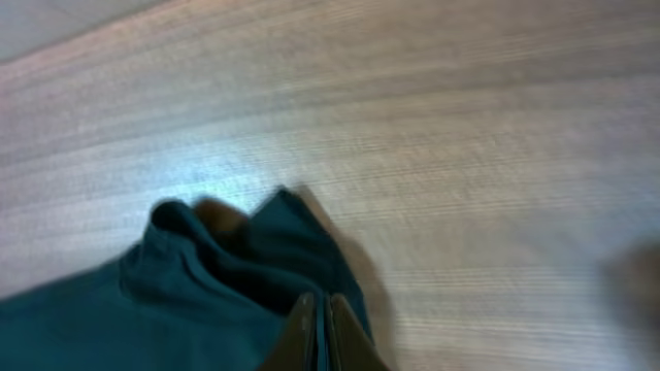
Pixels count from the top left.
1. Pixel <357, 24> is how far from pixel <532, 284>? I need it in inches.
About 7.0in
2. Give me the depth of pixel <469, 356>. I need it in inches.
About 7.3in
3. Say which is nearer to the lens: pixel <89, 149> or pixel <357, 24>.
Pixel <357, 24>
